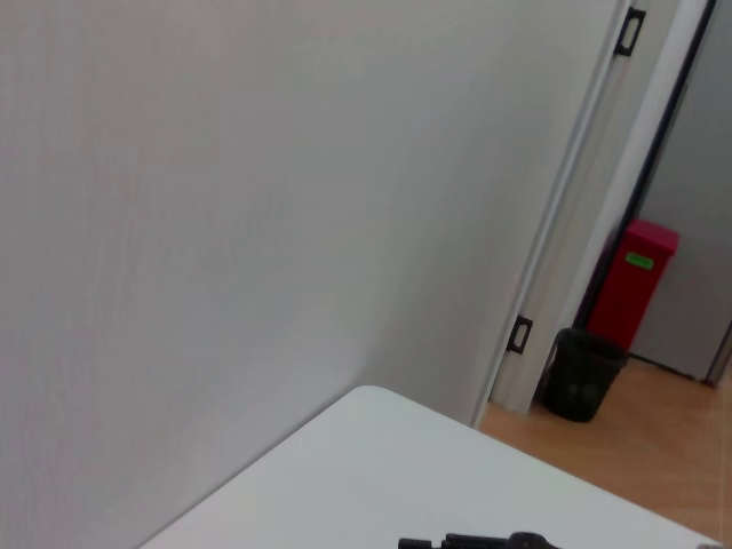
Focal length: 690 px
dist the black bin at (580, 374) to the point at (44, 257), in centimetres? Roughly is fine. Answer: Close to 230 centimetres.
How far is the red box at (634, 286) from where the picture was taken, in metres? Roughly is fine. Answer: The depth is 2.65 metres.
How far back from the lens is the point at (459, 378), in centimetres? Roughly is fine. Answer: Its depth is about 109 centimetres.
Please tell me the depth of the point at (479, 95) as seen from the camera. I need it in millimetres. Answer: Roughly 716 millimetres from the viewpoint.
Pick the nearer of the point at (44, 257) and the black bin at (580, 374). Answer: The nearer one is the point at (44, 257).
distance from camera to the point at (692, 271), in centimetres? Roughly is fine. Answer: Looks like 277 centimetres.
